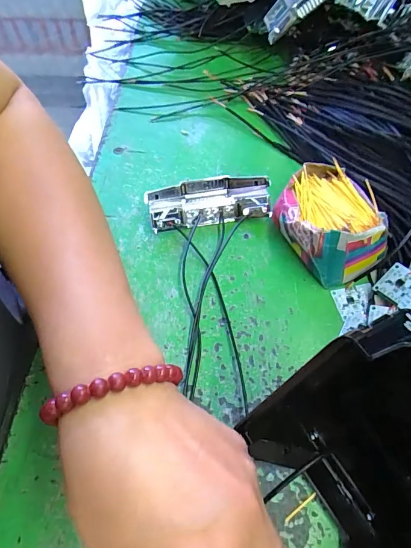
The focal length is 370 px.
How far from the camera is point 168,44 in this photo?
1.414 feet

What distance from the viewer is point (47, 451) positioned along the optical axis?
0.724 feet

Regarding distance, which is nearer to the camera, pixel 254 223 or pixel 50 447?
pixel 50 447

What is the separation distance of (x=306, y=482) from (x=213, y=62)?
395 mm

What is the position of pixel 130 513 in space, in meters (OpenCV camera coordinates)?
(-0.028, 0.089, 0.138)

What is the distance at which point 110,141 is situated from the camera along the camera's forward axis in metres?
0.355

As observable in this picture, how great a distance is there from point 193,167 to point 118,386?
235mm

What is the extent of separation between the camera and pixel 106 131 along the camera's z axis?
363mm

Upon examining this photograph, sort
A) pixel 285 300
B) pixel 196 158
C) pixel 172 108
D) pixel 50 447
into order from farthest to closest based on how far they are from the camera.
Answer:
1. pixel 172 108
2. pixel 196 158
3. pixel 285 300
4. pixel 50 447

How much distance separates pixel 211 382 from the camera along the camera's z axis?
24.1 centimetres

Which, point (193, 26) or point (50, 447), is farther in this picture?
point (193, 26)

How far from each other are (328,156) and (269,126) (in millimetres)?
69

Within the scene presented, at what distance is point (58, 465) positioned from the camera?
0.711 ft

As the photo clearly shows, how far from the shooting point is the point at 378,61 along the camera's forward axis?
36.3 centimetres

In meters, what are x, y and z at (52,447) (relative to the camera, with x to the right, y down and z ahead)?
(-0.091, 0.103, 0.221)

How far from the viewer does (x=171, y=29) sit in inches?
17.58

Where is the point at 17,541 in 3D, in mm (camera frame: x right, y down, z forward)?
(-101, 143, 199)

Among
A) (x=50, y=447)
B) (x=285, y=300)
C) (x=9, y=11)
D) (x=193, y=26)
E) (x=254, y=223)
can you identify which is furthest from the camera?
(x=9, y=11)

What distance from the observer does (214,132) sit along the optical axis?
36.2 cm

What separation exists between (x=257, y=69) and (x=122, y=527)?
412 millimetres

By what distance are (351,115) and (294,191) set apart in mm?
106

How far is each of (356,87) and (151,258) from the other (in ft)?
0.818

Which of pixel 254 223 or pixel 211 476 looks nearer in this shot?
pixel 211 476
